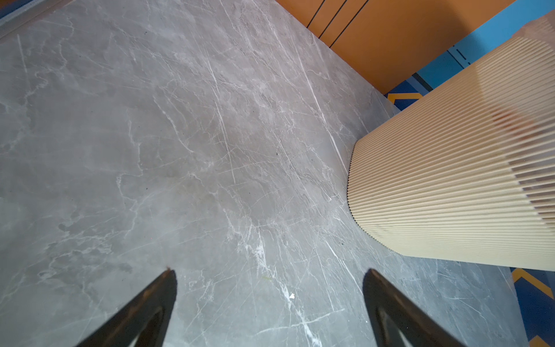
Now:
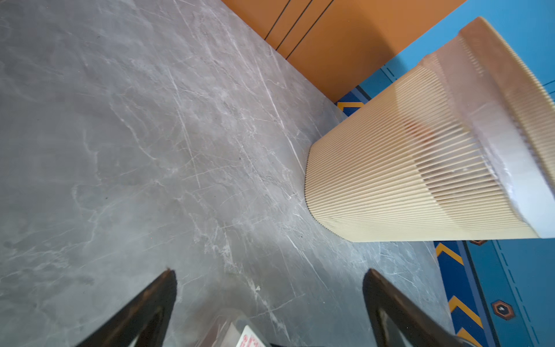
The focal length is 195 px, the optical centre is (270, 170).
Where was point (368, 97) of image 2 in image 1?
[429, 87]
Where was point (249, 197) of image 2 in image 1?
[285, 196]
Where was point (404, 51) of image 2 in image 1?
[482, 27]
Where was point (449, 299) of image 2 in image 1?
[530, 339]
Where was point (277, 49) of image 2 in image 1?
[320, 36]
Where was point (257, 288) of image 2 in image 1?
[292, 296]
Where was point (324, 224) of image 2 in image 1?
[369, 232]
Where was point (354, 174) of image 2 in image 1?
[414, 176]
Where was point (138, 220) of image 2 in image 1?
[174, 213]
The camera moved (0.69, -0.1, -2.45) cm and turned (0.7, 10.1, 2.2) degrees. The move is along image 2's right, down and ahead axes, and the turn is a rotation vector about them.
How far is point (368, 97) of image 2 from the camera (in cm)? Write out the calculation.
In image 1: (429, 87)
Lens distortion: small, but non-square pixels can throw off triangulation
Depth by eye ≈ 59.5 cm
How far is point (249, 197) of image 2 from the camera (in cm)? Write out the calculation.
In image 1: (285, 196)
Lens distortion: small
With the camera's turn undone = (285, 196) rotated by (-0.7, -10.1, -2.2) degrees = (252, 199)
Parallax in x = 252 − 249 = 3 px, too small to triangulate
Depth by eye ≈ 31.9 cm
